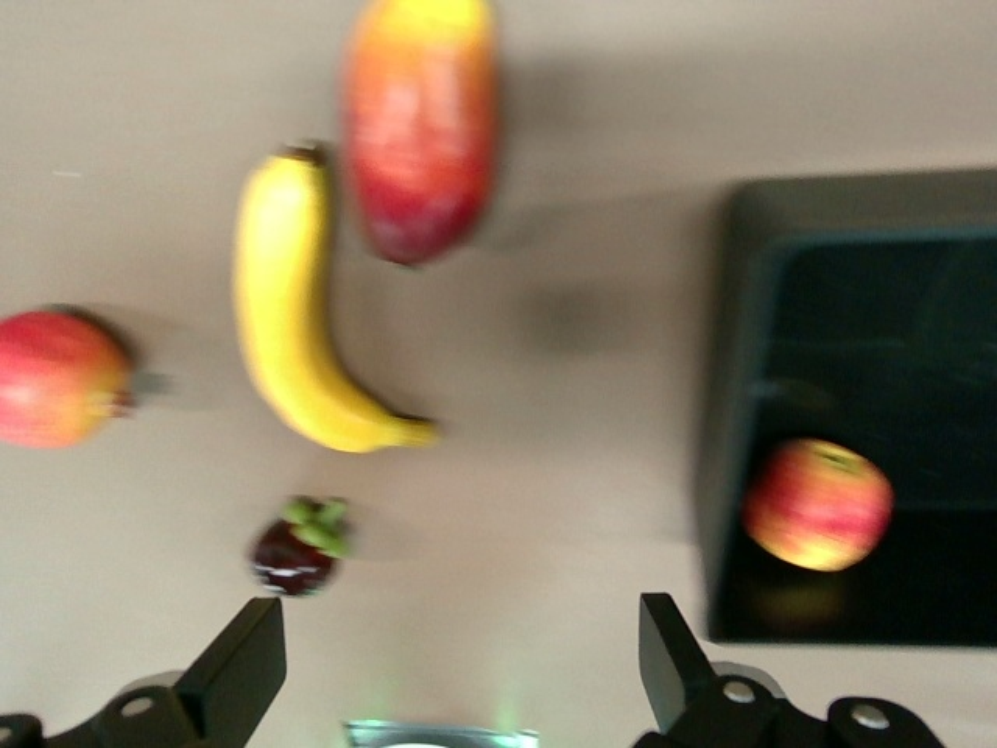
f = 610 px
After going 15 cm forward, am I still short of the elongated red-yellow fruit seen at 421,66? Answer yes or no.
No.
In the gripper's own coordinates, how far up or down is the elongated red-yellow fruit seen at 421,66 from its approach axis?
Up 17.8 cm.
